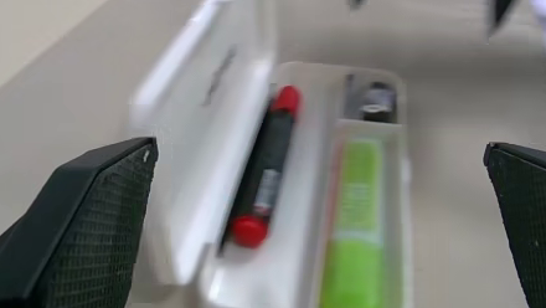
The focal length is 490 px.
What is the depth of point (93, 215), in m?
0.071
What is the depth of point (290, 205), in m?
0.272
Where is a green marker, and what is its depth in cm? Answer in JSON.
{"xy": [353, 288], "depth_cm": 20.7}
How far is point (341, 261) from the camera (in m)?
0.218
